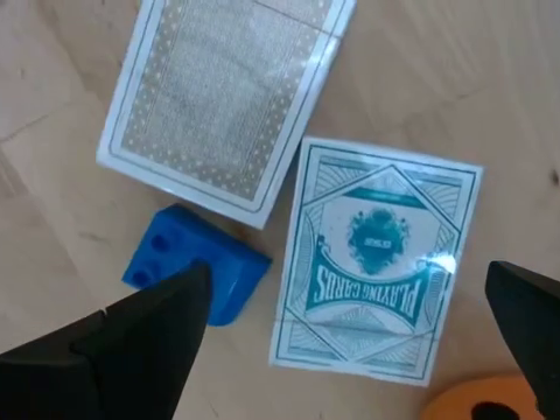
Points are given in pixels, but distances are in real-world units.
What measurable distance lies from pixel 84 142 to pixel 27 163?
27mm

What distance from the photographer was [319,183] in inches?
5.28

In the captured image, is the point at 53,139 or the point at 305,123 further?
the point at 53,139

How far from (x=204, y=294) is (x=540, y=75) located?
144 millimetres

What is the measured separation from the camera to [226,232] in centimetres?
16.0

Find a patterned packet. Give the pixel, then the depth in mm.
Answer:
[223,99], 132 mm

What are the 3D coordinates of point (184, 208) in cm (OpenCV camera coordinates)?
(-3.9, -0.1, 15.9)

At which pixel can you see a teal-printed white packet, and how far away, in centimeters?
[375, 274], 13.8 centimeters

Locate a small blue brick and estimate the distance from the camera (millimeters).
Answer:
[235,273], 146 millimeters

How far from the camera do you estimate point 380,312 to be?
0.141 meters

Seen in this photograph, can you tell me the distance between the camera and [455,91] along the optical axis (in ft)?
0.457

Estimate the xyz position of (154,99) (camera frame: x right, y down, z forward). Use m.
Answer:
(-0.043, -0.038, 0.134)

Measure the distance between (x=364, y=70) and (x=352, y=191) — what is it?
48 mm

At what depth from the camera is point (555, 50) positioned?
0.133 metres

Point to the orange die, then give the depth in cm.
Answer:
(485,401), 14.5 cm

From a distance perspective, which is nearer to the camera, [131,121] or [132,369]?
[132,369]

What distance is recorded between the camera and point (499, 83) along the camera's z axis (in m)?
0.137

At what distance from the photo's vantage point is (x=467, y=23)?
134mm

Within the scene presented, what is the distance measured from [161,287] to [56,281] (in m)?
0.111

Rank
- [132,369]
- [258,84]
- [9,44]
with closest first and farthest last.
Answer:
[132,369] < [258,84] < [9,44]

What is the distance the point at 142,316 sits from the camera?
0.243ft
